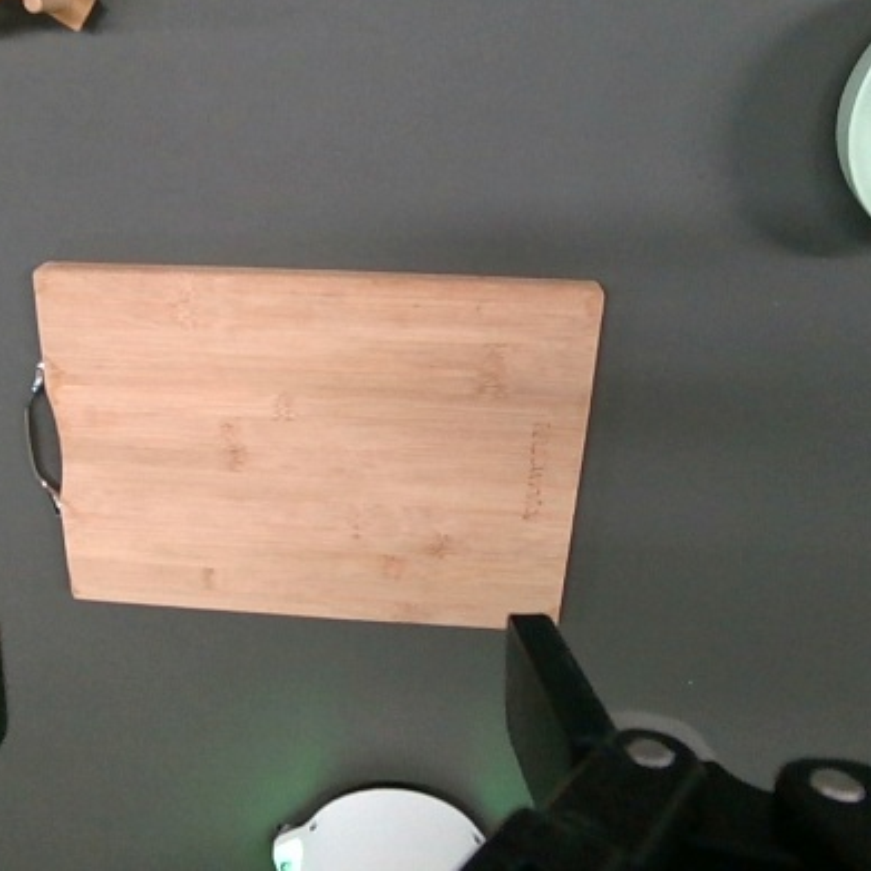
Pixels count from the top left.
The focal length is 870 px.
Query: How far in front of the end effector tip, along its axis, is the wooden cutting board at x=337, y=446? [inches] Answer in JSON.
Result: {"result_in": 14.4}
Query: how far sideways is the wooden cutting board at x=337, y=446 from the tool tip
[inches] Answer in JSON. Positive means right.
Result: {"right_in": 1.0}
